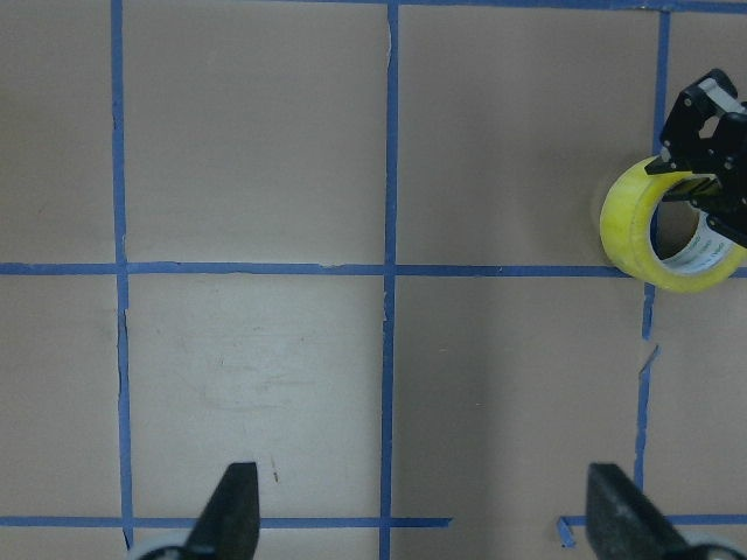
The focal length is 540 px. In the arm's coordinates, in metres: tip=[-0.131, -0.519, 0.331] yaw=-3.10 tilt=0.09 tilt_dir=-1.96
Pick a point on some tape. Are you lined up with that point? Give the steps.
Tape: at (709, 259)
Where the gripper would land: (380, 333)
Gap right in the picture ≈ 0.279 m
Gap up in the picture ≈ 0.060 m
Picture right, in the arm's axes = (cos(yaw), sin(yaw)) = (cos(-3.10), sin(-3.10)) = (-0.999, -0.042)
Picture up, in the arm's axes = (-sin(yaw), cos(yaw)) = (0.042, -0.999)
Move = gap right × picture right + gap up × picture up = 0.279 × (-0.999, -0.042) + 0.060 × (0.042, -0.999) = (-0.276, -0.072) m
Target = tip + move = (-0.131, -0.519) + (-0.276, -0.072) = (-0.407, -0.591) m
Distance to move = √((-0.276)² + (-0.072)²) = 0.285 m
Lined up (within 0.02 m)? 0.285 ≥ 0.02, so no
